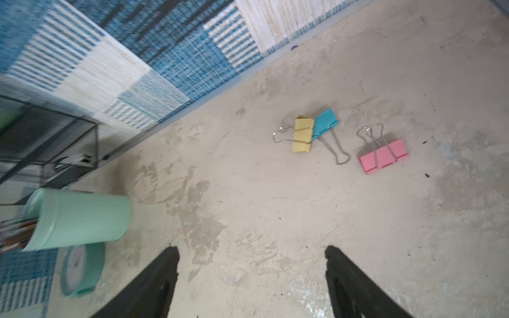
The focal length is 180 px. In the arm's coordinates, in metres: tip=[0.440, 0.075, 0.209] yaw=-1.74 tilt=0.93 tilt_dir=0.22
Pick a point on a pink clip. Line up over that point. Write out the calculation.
Pink clip: at (380, 158)
Where the gripper would land: (314, 243)
Gap right in the image ≈ 0.097 m
Gap up in the image ≈ 0.097 m
Image right, in the arm's axes = (cos(yaw), sin(yaw)) = (cos(-1.74), sin(-1.74)) = (-0.168, -0.986)
Image up, in the arm's axes = (-sin(yaw), cos(yaw)) = (0.986, -0.168)
Move = gap right * image right + gap up * image up = 0.097 * (-0.168, -0.986) + 0.097 * (0.986, -0.168) = (0.079, -0.112) m
Goal = tip + move = (0.440, 0.075) + (0.079, -0.112) = (0.519, -0.037) m
Distance to move = sqrt(0.079^2 + (-0.112)^2) = 0.137 m
Lined up before moving (within 0.02 m)? 0.137 >= 0.02, so no
